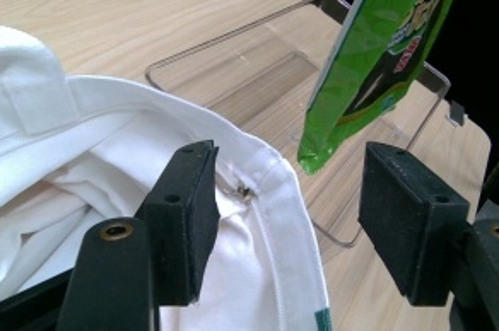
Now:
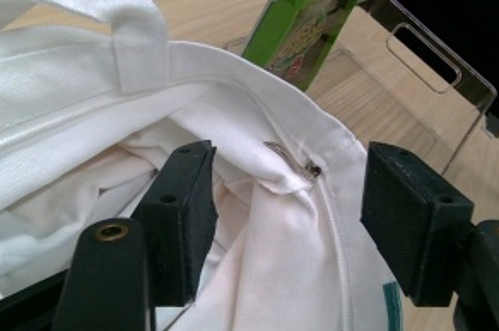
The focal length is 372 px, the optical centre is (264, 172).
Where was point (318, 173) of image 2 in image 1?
[251, 195]
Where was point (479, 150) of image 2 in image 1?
[444, 140]
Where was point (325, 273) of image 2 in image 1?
[265, 300]
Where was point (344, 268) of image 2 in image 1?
[281, 294]
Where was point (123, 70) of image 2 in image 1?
[24, 111]
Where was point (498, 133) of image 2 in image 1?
[462, 121]
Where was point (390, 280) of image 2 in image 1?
[322, 307]
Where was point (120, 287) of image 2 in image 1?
on the gripper
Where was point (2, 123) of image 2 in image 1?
out of view
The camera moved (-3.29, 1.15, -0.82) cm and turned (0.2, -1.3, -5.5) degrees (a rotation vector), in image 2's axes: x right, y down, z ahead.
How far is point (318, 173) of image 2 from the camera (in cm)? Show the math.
Match in image 1: (251, 195)
Lens distortion: small
With the camera's turn undone = (251, 195) rotated by (-0.2, 1.3, 5.5) degrees = (257, 195)
Parallax in x = 257 - 318 = -61 px
Pixels from centre = 257 - 264 = -7 px
Depth = (focal length * move right - pixels from centre * move ahead) / parallax = (372 * (-3.29) - (-7) * (-0.82)) / (-61) = (-1223.88 - 5.74) / (-61) = -1229.62 / (-61) = 20.2 cm
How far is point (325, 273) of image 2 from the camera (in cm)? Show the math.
Match in image 1: (265, 300)
Lens distortion: small
With the camera's turn undone = (265, 300) rotated by (-0.2, 1.3, 5.5) degrees = (261, 301)
Parallax in x = 261 - 325 = -64 px
Pixels from centre = 261 - 264 = -3 px
Depth = (focal length * move right - pixels from centre * move ahead) / parallax = (372 * (-3.29) - (-3) * (-0.82)) / (-64) = (-1223.88 - 2.46) / (-64) = -1226.34 / (-64) = 19.2 cm
